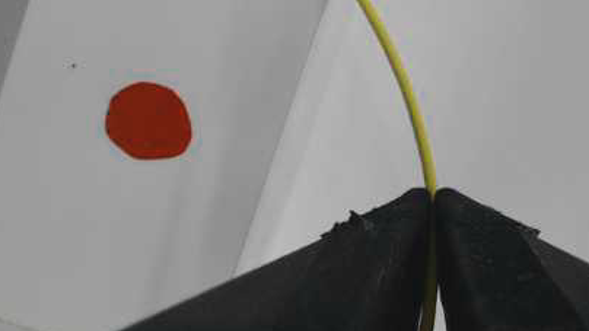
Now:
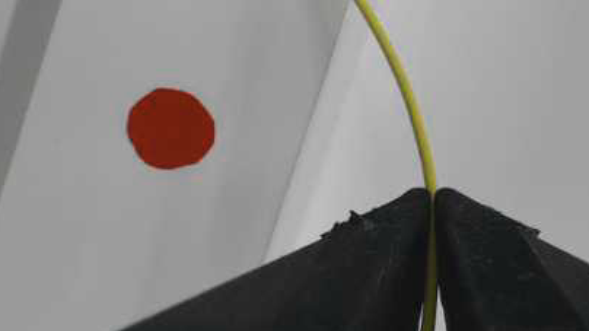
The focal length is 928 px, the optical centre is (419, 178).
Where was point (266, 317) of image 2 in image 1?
on the gripper
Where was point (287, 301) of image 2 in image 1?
on the gripper
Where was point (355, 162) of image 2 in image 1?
out of view
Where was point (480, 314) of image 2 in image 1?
on the gripper
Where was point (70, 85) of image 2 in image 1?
out of view
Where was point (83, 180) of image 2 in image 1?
out of view
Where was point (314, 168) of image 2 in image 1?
out of view
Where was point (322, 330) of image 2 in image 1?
on the gripper
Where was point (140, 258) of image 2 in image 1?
out of view
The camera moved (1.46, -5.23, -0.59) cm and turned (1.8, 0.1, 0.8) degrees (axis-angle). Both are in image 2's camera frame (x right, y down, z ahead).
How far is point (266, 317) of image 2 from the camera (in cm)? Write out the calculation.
Match in image 1: it moves with the camera, so can't triangulate
Depth ≈ 8.3 cm
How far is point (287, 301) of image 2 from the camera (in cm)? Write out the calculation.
Match in image 1: it moves with the camera, so can't triangulate
Depth ≈ 8.8 cm
